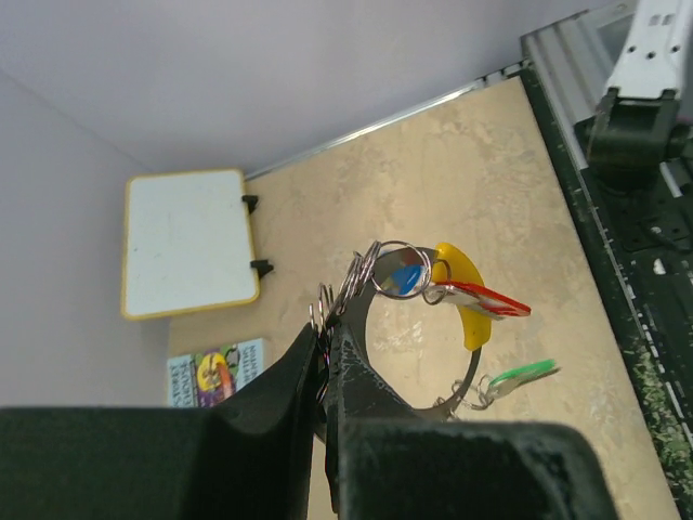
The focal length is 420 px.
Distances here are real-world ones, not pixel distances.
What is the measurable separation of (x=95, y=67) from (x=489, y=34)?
0.624 metres

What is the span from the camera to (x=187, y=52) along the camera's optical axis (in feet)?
2.116

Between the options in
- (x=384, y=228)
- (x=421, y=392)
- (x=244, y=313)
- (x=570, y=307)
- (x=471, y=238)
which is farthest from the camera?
(x=244, y=313)

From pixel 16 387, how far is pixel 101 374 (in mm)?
118

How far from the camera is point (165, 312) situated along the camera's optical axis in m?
0.658

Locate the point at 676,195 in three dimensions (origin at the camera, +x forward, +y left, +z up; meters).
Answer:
(0.490, -0.382, 0.080)

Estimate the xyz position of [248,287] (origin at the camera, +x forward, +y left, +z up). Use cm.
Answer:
(69.6, 17.1, -4.0)

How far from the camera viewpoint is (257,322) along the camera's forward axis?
2.316ft

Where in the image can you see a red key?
(482, 301)

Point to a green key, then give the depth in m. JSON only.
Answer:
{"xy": [522, 375], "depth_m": 0.492}

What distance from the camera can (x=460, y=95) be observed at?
69.9cm

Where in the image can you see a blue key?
[406, 280]

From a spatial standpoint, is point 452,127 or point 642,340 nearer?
point 642,340

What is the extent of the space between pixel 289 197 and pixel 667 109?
22.30 inches

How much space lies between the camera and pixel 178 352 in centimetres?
75.9

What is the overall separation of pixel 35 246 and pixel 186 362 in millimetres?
287

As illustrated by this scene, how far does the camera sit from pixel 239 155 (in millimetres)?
856

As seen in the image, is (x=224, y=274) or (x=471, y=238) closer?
(x=471, y=238)

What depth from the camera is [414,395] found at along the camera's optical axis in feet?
1.803

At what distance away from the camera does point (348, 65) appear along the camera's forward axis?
68.9 cm
